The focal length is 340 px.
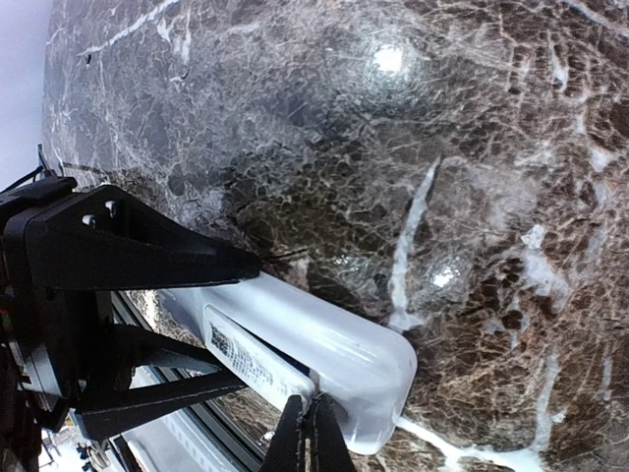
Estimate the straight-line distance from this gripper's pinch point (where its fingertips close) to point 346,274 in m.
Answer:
0.044

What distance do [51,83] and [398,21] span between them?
1.634ft

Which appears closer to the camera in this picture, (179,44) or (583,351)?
(583,351)

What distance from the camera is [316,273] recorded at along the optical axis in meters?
0.114

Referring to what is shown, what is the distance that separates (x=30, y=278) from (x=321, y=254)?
0.312ft

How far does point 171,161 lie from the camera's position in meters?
0.159

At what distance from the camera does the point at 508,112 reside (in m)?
0.065

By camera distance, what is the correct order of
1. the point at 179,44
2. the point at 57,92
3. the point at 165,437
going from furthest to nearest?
the point at 57,92, the point at 165,437, the point at 179,44

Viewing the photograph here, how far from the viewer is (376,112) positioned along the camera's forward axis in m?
0.087

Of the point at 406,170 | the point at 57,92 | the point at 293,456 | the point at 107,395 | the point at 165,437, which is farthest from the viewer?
the point at 57,92

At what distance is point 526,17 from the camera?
55 millimetres

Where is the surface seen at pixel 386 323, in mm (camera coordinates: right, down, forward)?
(25, 27, 100)

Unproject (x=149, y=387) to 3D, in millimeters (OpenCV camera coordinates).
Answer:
(-63, 61, 117)

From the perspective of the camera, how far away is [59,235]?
0.261ft

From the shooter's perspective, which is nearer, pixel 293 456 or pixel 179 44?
pixel 293 456

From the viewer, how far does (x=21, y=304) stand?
80 millimetres

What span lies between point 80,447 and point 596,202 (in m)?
3.270

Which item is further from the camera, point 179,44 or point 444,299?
point 179,44

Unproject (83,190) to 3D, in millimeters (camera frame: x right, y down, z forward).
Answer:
(-223, -47, 285)

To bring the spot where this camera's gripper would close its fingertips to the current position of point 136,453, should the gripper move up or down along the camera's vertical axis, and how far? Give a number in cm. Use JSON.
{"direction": "down", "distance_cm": 29.9}

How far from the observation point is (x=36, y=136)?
471 mm

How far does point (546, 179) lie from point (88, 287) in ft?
0.420

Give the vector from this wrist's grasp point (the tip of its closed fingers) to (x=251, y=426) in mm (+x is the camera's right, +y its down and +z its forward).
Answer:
(-32, 57, 78)

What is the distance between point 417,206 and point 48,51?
0.578 m

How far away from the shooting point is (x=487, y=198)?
74 mm

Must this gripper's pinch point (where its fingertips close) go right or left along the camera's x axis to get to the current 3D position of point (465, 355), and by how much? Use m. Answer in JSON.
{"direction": "right", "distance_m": 0.046}
